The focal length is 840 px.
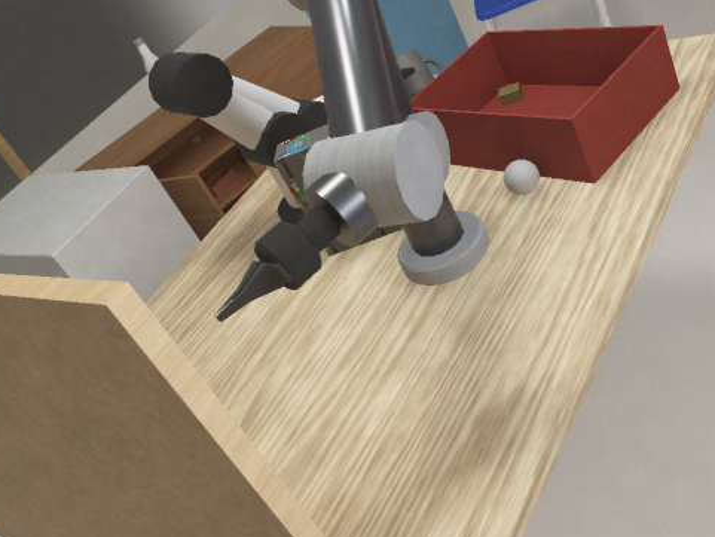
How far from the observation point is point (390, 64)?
3.745ft

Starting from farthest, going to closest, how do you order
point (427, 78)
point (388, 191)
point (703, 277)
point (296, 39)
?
point (296, 39) → point (703, 277) → point (427, 78) → point (388, 191)

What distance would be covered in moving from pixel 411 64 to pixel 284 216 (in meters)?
0.397

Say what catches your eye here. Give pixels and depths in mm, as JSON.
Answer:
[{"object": "ball", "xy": [521, 177], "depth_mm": 1313}]

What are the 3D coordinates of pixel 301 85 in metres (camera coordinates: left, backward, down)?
(0.185, -2.738, -0.600)

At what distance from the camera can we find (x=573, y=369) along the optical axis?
1022 millimetres

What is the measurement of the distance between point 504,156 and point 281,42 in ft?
4.993

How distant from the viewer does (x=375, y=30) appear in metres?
1.016

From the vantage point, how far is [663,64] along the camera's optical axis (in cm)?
134.5

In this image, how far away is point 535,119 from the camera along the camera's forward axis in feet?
4.204

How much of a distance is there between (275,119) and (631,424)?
3.506ft

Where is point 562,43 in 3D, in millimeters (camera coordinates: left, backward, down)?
(-368, -1492, -403)

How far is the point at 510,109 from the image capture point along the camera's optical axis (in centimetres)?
158.3

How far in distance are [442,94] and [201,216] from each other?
93.7 cm

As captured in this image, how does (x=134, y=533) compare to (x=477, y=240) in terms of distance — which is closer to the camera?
(x=134, y=533)

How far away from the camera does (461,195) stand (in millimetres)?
1433

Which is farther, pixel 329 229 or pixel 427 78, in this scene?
pixel 427 78

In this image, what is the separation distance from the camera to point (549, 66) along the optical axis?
155.4 centimetres
